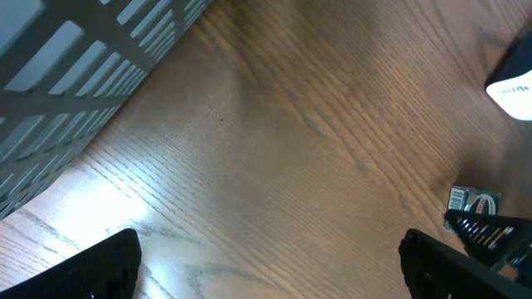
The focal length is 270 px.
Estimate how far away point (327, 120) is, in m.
0.327
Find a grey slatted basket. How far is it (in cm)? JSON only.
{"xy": [84, 46], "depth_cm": 11.1}
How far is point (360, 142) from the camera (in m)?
0.341
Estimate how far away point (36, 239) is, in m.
0.270
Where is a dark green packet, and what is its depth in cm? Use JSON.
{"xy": [470, 199], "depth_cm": 36.8}
